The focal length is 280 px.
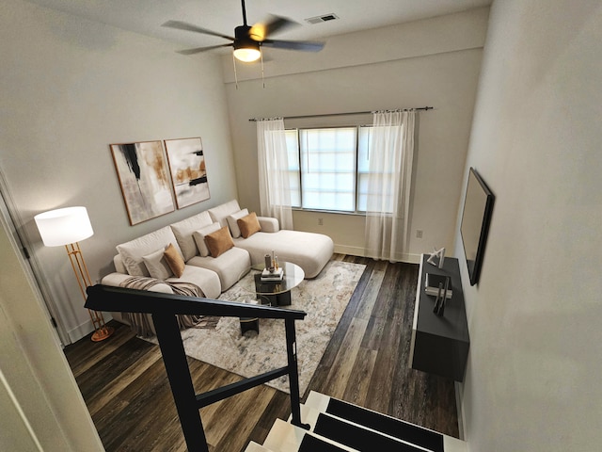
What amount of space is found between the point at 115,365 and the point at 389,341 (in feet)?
8.76

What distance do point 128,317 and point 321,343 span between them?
2131 millimetres

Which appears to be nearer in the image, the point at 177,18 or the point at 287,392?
the point at 287,392

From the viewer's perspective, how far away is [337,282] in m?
3.97

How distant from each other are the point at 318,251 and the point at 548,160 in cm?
311

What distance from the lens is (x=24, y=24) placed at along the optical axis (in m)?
2.52

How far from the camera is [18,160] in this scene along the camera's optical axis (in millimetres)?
2564

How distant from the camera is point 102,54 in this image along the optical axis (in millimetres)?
3121

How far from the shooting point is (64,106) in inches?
112

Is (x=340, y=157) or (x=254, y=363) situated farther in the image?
(x=340, y=157)

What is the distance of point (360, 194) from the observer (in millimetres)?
4547

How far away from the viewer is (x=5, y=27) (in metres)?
2.41

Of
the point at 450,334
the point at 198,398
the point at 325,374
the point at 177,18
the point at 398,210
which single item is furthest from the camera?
the point at 398,210

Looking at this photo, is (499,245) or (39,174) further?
(39,174)

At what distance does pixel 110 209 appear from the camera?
3.34m

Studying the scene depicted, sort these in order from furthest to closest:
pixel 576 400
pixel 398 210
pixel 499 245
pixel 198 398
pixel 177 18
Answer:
1. pixel 398 210
2. pixel 177 18
3. pixel 499 245
4. pixel 198 398
5. pixel 576 400

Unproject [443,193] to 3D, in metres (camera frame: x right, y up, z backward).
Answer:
(1.99, 0.45, -3.97)

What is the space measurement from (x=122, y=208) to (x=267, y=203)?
2.30 metres

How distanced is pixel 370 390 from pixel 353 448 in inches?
24.3

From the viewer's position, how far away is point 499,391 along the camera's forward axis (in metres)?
1.29

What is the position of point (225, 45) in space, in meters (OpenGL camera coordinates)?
(-0.64, 1.51, -2.39)

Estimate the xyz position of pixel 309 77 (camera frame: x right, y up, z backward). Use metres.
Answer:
(0.13, 2.20, -4.23)

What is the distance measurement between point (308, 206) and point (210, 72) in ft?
8.79
